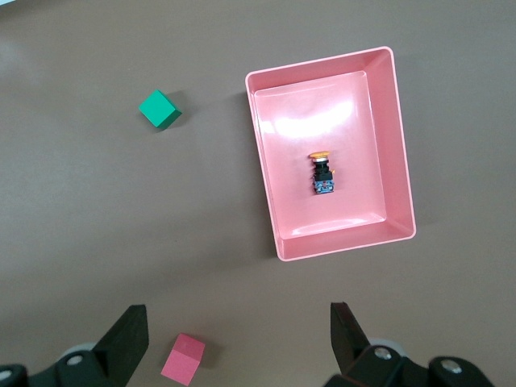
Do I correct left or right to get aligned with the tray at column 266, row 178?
It's right for the tray at column 266, row 178.
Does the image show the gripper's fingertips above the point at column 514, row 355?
Yes.
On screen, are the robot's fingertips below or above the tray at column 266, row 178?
The robot's fingertips appear below the tray at column 266, row 178 in the photo.
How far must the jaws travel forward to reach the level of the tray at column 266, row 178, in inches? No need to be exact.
15 inches in the pointing direction.
